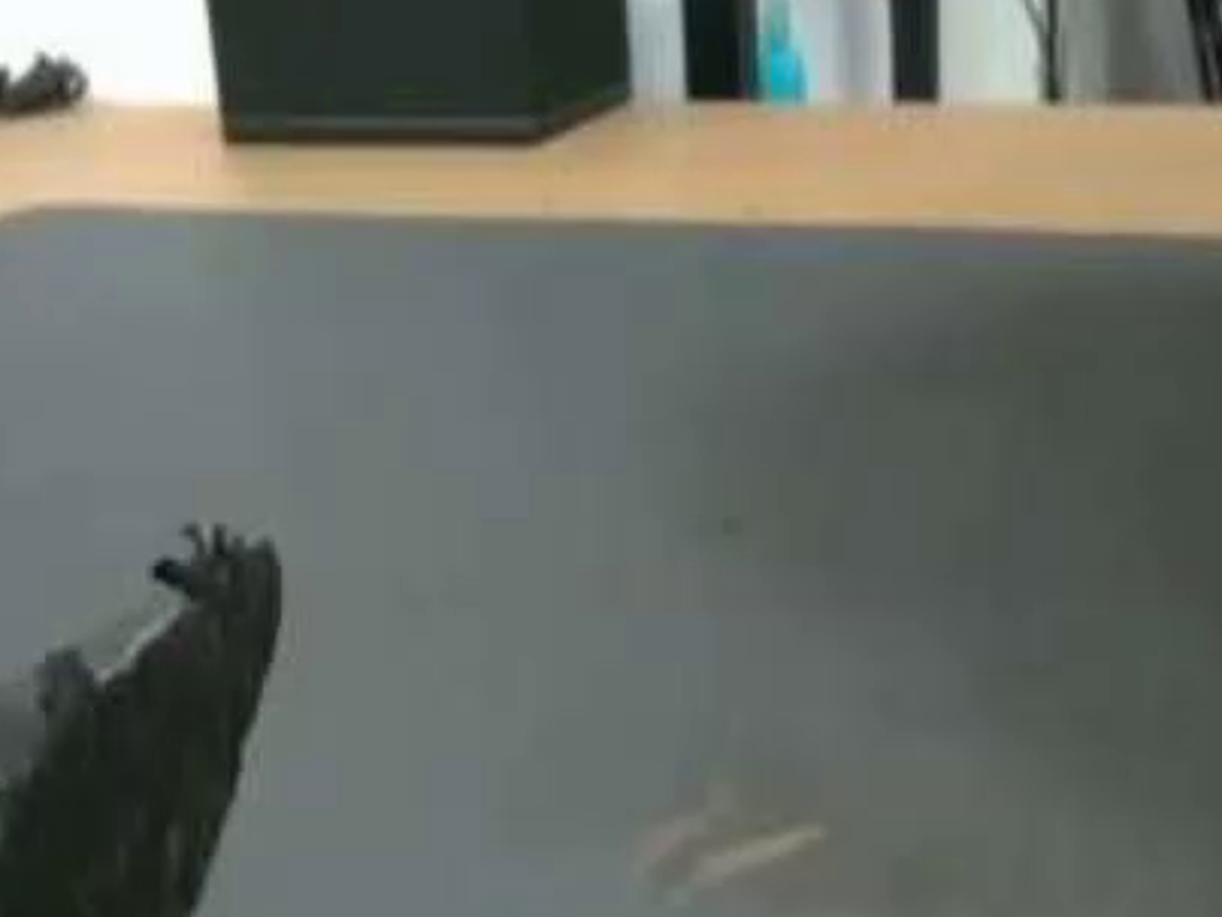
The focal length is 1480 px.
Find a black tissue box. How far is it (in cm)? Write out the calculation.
Pixel: (424, 19)
Endpoints: (211, 34), (625, 3)
Size in pixels = sqrt((625 - 211)^2 + (34 - 3)^2) = 415 px
True size: about 22.7 cm
Depth = focal length * true size / size in pixels = 1480 * 22.7 / 415 = 81.0 cm
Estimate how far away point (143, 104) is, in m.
0.97
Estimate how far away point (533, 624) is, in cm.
32.5
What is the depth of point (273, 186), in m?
0.74
